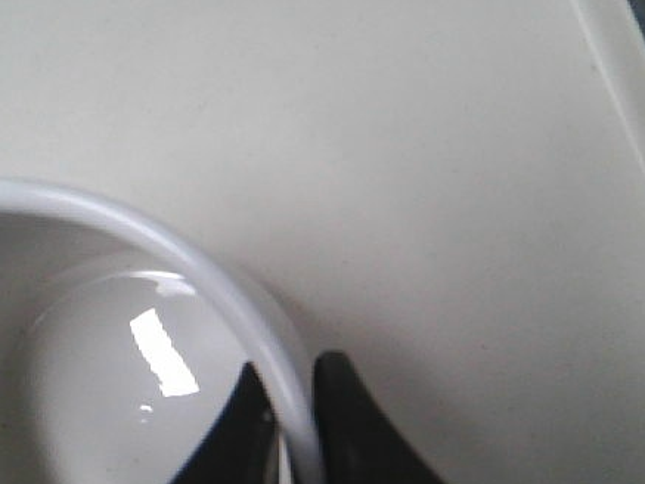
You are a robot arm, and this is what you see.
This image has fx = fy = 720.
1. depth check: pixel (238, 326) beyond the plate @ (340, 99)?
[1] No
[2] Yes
[1]
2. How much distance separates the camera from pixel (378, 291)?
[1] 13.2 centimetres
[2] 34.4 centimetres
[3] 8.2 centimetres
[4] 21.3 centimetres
[4]
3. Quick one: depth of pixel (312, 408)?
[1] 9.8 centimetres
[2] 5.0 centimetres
[1]
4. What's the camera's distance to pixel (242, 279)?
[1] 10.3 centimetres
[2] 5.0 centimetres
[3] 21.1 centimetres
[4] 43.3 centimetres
[3]
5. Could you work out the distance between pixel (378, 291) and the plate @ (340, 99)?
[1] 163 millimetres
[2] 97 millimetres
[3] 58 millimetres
[3]
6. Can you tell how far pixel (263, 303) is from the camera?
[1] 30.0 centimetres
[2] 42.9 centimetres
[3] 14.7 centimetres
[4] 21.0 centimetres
[4]
